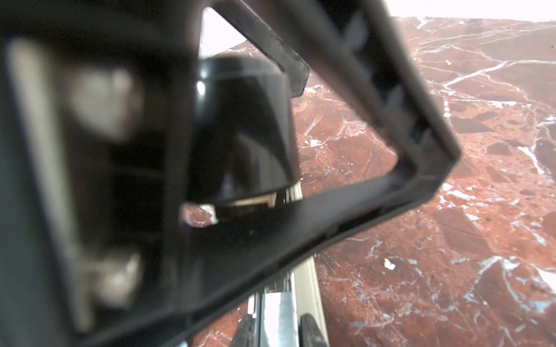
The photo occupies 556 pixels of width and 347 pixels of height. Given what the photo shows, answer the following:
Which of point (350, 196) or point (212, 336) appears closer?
point (350, 196)

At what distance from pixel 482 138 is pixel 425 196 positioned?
186mm

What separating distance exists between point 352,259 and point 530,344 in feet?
0.26

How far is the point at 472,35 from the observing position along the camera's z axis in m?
0.33

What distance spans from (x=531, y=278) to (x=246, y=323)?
14.1 cm

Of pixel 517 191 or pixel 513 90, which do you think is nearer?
pixel 517 191

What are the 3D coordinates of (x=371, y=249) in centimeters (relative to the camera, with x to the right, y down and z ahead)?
(5.6, 4.3, 14.1)

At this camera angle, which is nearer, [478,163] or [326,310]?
[326,310]

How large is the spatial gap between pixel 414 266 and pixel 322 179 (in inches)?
3.39

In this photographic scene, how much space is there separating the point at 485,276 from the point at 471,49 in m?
0.30

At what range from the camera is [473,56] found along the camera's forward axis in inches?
11.48

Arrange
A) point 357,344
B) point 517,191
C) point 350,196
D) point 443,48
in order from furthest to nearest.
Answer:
point 443,48, point 517,191, point 357,344, point 350,196

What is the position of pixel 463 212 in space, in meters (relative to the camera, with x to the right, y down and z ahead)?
(0.115, 0.023, 0.148)

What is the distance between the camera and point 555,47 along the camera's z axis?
0.27 metres

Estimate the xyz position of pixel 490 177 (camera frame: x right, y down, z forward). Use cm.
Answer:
(14.5, 0.3, 16.4)

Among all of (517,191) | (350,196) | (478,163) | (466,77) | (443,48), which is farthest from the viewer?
(443,48)

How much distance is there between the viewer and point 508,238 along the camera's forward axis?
0.434ft

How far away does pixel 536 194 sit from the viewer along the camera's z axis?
149 millimetres

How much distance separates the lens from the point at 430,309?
113 millimetres

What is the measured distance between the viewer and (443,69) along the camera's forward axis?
28.3 centimetres

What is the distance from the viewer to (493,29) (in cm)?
33.5

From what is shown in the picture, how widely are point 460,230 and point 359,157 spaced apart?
3.36 inches

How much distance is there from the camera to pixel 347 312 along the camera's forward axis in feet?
0.39
